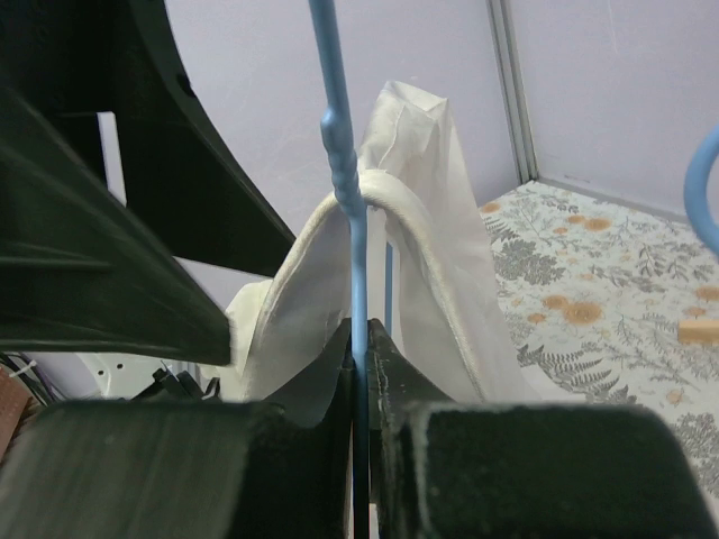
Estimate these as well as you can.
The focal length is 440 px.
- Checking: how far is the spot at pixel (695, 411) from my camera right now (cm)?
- 41.0 centimeters.
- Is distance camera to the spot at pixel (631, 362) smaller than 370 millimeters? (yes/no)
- No.
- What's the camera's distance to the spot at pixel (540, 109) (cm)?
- 84.1 centimeters.
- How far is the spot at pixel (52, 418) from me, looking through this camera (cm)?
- 3.4 centimeters.
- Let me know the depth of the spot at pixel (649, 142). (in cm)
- 66.4 centimeters.
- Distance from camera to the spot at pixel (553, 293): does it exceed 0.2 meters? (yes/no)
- Yes.
